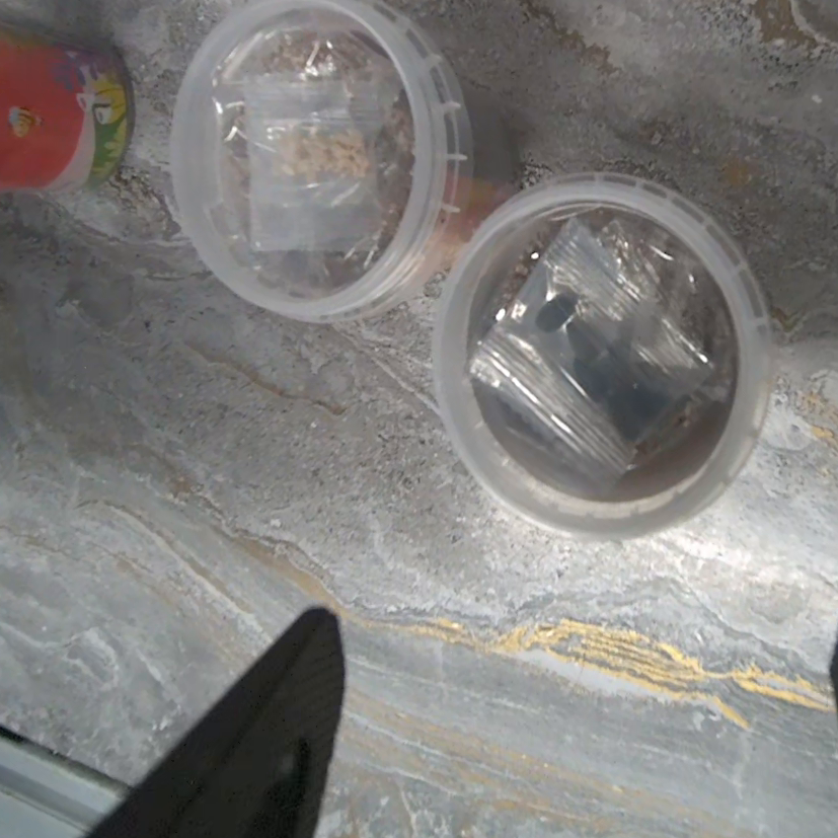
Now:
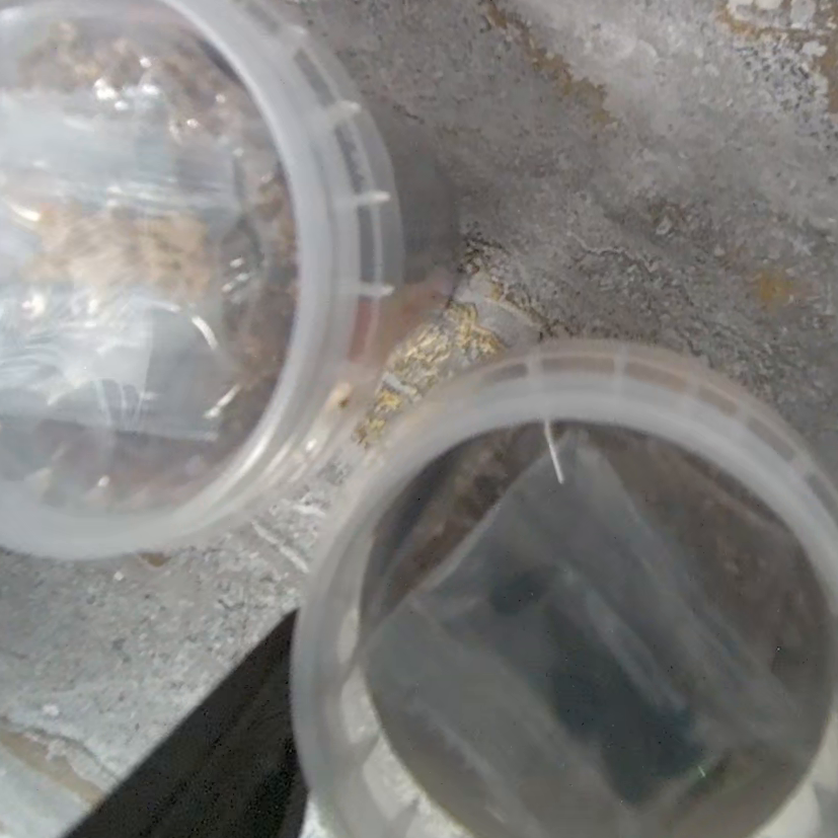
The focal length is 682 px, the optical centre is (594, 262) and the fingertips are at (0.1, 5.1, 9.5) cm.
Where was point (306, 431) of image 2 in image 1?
[422, 240]
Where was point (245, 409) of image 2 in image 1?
[389, 230]
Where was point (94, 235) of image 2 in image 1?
[308, 147]
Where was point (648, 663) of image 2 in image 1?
[632, 351]
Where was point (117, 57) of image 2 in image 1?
[313, 50]
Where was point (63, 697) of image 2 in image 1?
[282, 513]
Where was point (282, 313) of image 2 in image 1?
[408, 183]
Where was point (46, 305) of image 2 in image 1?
[286, 190]
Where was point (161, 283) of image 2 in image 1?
[344, 169]
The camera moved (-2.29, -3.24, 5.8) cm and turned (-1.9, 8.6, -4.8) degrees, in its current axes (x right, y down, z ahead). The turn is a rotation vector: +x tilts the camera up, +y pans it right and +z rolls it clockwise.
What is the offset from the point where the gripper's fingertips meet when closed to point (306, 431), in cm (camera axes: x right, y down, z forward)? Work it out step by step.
Match in image 1: (422, 240)
Lens distortion: small
With the camera's turn undone = (422, 240) rotated by (1.9, -8.6, 4.8) degrees = (311, 196)
Parallax in y = 196 − 431 = -235 px
Pixels from centre = 196 − 262 = -66 px
Depth = (focal length × move down − pixels from centre × move ahead) / parallax = (682 × (-3.24) − (-66) × 5.8) / (-235) = (-2209.68 − (-382.8)) / (-235) = -1826.88 / (-235) = 7.8 cm
Right of the camera = (x − centre x) × depth / focal length = (306 − 594) × 7.8 / 682 = -3.3 cm
Down from the camera = (y − centre y) × depth / focal length = (431 − 262) × 7.8 / 682 = 1.9 cm
From the fingertips = (right, down, depth) − fingertips = (-3.3, 1.9, 7.8) − (0.1, 5.1, 9.5) = (-3.4, -3.2, -1.7) cm
Is that point where the fingertips would close? no
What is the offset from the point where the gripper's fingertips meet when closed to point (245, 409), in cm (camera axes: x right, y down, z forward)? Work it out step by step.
Match in image 1: (389, 230)
Lens distortion: small
With the camera's turn undone = (389, 230) rotated by (1.9, -8.6, 4.8) degrees = (275, 182)
Parallax in y = 182 − 409 = -227 px
Pixels from centre = 182 − 262 = -80 px
Depth = (focal length × move down − pixels from centre × move ahead) / parallax = (682 × (-3.24) − (-80) × 5.8) / (-227) = (-2209.68 − (-464)) / (-227) = -1745.68 / (-227) = 7.7 cm
Right of the camera = (x − centre x) × depth / focal length = (245 − 594) × 7.7 / 682 = -3.9 cm
Down from the camera = (y − centre y) × depth / focal length = (409 − 262) × 7.7 / 682 = 1.7 cm
From the fingertips = (right, down, depth) − fingertips = (-3.9, 1.7, 7.7) − (0.1, 5.1, 9.5) = (-4.0, -3.4, -1.8) cm
Is that point where the fingertips would close? no
